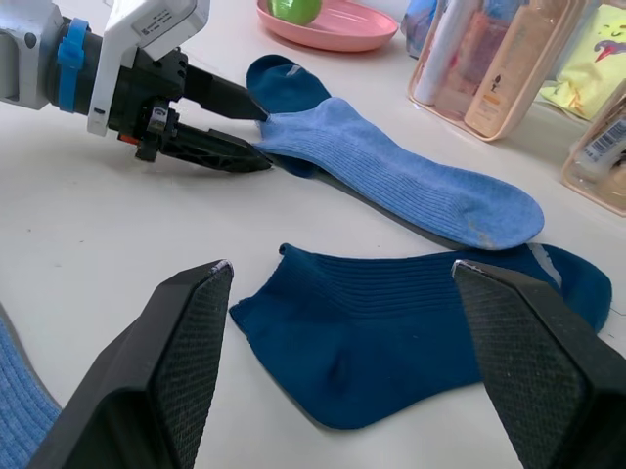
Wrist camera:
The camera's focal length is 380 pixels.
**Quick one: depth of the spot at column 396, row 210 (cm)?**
Approx. 25.6 centimeters

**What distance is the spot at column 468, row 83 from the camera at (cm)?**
Approx. 36.5 centimeters

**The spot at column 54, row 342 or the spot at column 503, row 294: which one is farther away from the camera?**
The spot at column 54, row 342

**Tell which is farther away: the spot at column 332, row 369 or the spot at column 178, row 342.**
The spot at column 332, row 369

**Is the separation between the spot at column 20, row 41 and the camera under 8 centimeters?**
Nope

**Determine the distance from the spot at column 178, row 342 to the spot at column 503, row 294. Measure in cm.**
Approx. 6.5 centimeters

